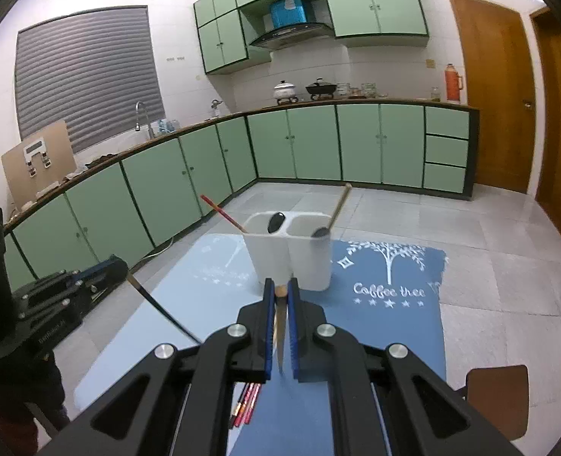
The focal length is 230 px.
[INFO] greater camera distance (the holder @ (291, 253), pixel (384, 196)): Pixel (384, 196).
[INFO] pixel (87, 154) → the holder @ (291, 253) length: 197 cm.
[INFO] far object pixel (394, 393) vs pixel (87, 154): Pixel (87, 154).
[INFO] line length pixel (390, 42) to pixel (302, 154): 143 cm.
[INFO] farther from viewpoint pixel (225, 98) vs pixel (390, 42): Pixel (225, 98).
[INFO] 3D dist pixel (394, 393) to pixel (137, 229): 169 cm.
